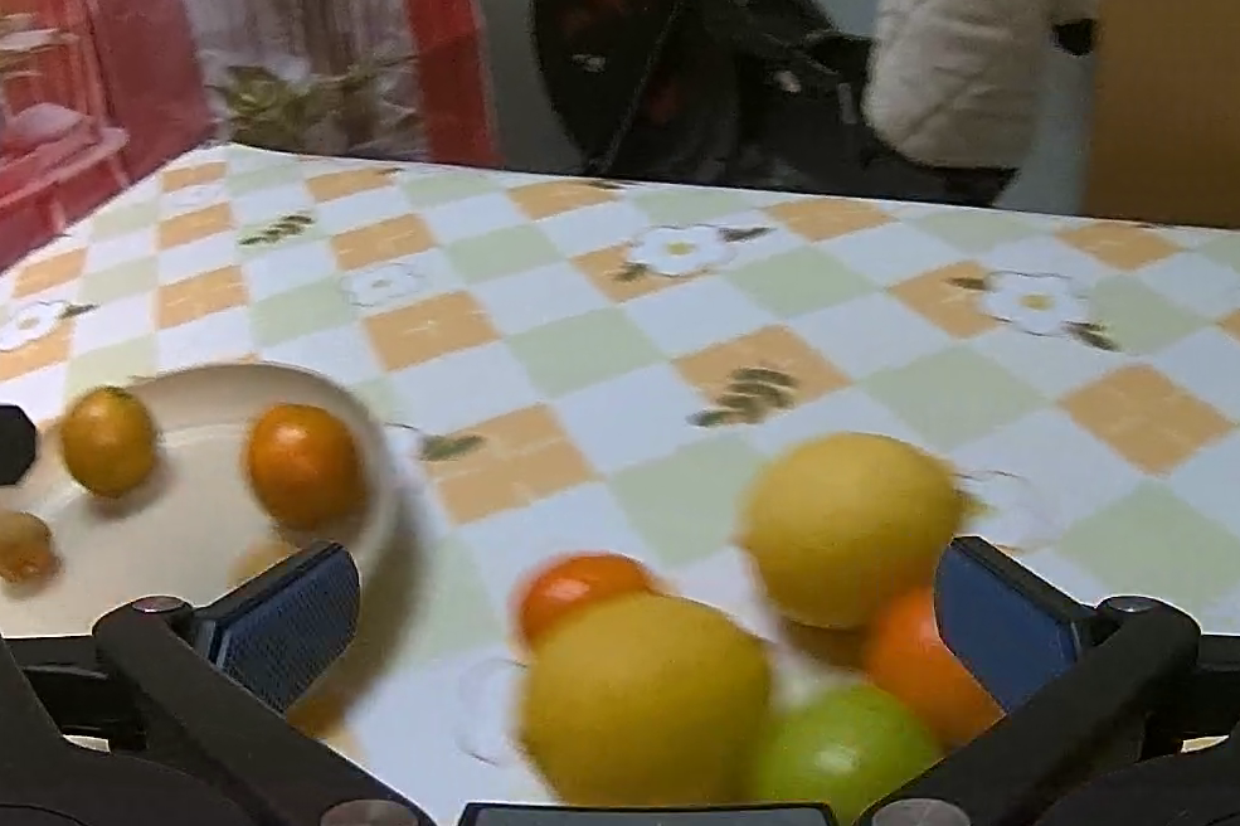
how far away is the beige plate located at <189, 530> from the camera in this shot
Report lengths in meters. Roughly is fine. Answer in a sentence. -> Looking through the camera, the beige plate located at <189, 530> is about 0.32 m away.
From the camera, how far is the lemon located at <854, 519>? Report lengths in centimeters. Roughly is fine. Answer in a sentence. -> Measured from the camera, the lemon located at <854, 519> is 24 cm away.
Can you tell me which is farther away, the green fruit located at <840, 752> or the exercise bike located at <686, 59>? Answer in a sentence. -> Between the green fruit located at <840, 752> and the exercise bike located at <686, 59>, the greater distance from the camera belongs to the exercise bike.
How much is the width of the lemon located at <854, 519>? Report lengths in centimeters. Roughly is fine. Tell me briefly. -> Width-wise, the lemon located at <854, 519> comes in at 6 cm.
